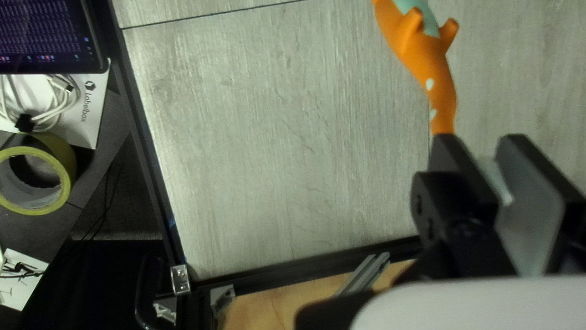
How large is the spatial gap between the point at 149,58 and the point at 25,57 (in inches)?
5.07

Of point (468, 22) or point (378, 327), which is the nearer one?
point (378, 327)

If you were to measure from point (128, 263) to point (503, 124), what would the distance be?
1109 mm

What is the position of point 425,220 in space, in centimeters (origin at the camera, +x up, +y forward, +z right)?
(-1.6, 14.5, 3.9)

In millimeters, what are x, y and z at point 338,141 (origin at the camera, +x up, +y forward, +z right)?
(26, 556, 52)

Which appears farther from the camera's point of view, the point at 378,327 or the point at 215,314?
the point at 215,314

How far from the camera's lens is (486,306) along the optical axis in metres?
0.079

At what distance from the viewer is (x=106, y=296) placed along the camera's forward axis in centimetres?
124.6

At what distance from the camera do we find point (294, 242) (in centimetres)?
60.3

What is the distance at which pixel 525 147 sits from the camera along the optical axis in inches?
5.70

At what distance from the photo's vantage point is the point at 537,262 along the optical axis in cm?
13.0

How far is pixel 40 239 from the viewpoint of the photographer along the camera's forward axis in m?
0.703

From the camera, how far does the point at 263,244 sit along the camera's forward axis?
23.49 inches

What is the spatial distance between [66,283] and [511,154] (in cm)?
134.8

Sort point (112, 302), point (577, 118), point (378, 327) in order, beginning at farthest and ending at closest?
point (112, 302)
point (577, 118)
point (378, 327)

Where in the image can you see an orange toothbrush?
(415, 38)

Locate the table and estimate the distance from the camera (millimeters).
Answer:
(282, 127), 537 millimeters

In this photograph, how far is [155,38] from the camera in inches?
18.78

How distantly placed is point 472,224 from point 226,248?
494mm
